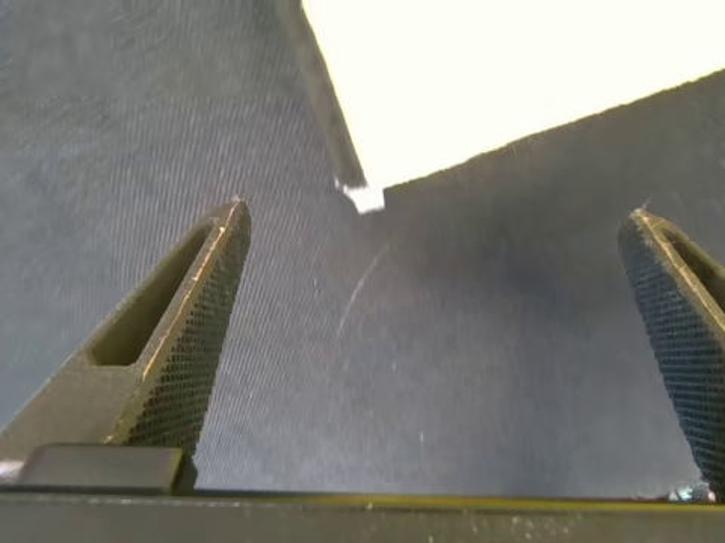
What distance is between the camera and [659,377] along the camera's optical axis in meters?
0.202

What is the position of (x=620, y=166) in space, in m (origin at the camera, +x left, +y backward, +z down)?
(-0.087, -0.158, -0.035)

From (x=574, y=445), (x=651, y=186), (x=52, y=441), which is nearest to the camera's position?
(x=52, y=441)

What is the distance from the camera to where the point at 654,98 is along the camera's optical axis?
14.6 centimetres

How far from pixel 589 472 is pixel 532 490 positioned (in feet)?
0.101

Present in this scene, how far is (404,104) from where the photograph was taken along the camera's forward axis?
0.511 feet

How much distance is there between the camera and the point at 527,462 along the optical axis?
0.238 metres

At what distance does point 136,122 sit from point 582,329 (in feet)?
0.605

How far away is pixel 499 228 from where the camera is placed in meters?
0.175

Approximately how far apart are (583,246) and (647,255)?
0.076m

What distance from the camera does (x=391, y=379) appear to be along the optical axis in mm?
220

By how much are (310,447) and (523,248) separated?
14.9cm

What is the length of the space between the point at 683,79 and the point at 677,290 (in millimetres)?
88

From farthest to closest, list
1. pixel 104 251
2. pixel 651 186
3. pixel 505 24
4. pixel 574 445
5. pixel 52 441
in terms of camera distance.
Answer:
pixel 574 445 > pixel 104 251 > pixel 651 186 > pixel 505 24 > pixel 52 441

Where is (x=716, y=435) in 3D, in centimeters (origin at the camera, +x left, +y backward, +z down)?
(-6.2, -8.1, 2.9)

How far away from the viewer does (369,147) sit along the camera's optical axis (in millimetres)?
165

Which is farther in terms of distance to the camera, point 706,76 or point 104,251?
point 104,251

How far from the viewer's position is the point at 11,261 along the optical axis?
20.9 centimetres

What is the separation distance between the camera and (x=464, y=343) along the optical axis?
0.204m

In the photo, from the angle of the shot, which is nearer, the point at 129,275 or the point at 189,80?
the point at 189,80

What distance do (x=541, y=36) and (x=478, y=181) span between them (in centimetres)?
4.9

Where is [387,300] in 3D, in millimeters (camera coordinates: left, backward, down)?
(-10, -197, 12)

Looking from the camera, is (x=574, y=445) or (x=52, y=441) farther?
(x=574, y=445)
